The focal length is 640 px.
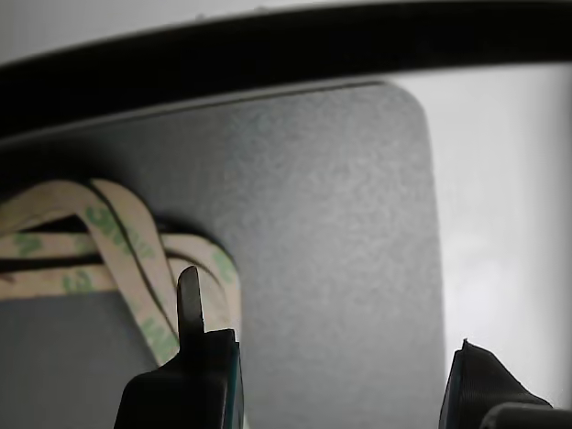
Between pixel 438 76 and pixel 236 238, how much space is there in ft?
0.346

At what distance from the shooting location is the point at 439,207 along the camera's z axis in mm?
260

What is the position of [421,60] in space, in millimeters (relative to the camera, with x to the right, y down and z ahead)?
(55, -63, 245)

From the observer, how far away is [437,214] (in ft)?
0.856

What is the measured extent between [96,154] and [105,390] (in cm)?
10.5

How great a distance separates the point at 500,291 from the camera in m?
0.274

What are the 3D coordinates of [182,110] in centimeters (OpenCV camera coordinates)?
(-4.0, -4.0, 23.8)

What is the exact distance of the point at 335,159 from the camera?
0.250 m

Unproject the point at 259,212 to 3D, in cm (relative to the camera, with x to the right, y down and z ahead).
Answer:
(-1.0, -0.1, 25.1)

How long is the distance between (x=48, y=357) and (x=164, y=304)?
2.87 inches

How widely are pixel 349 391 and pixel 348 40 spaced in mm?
153

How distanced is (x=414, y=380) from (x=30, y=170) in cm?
19.4

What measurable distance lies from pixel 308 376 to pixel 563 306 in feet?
0.426

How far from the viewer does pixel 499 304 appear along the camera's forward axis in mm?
275

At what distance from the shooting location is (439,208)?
0.260 m

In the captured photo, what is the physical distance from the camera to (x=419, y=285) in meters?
0.268

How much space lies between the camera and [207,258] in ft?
0.791

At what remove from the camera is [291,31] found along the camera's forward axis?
23.6 centimetres
